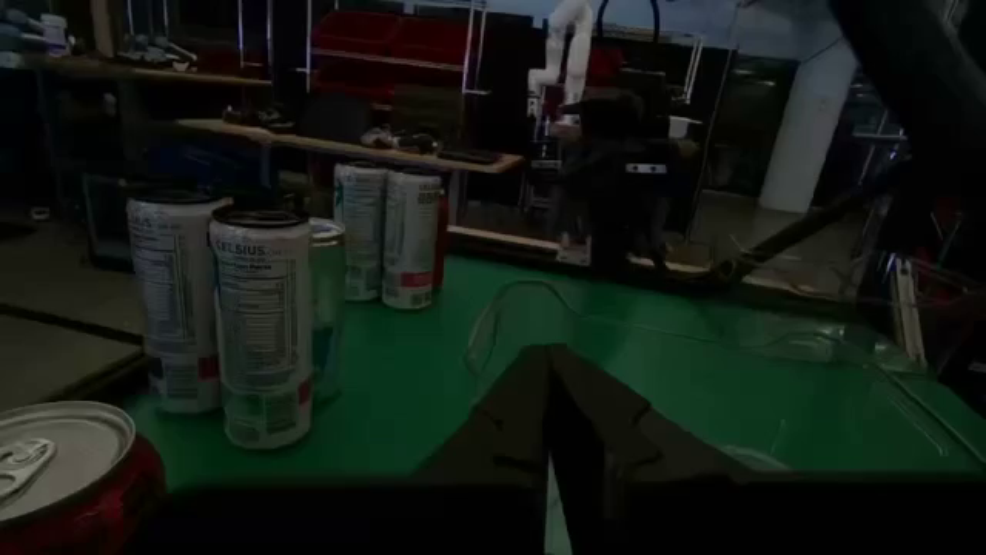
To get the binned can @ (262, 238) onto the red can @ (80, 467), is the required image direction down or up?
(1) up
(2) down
2
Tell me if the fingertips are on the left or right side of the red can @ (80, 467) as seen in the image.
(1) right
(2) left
1
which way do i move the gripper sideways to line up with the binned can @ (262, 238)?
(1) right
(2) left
2
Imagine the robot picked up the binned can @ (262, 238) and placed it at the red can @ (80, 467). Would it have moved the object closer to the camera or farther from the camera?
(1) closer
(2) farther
1
